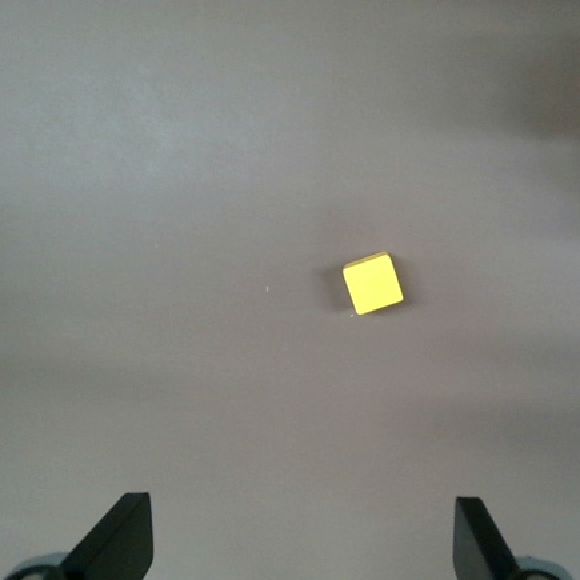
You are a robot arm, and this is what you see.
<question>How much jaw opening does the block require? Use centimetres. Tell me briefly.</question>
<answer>About 5.1 cm.</answer>
